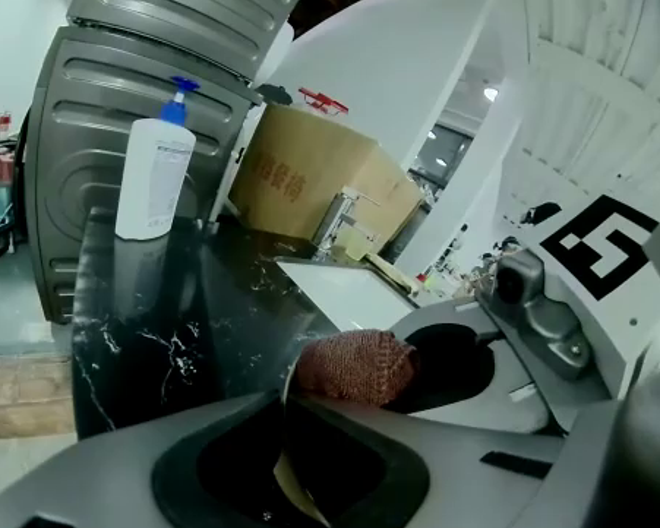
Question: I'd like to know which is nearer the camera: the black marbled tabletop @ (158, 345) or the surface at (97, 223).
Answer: the black marbled tabletop @ (158, 345)

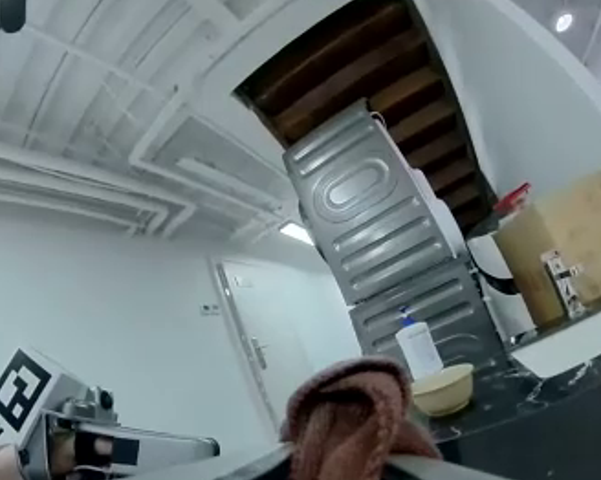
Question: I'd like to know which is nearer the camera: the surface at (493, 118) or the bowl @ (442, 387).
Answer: the bowl @ (442, 387)

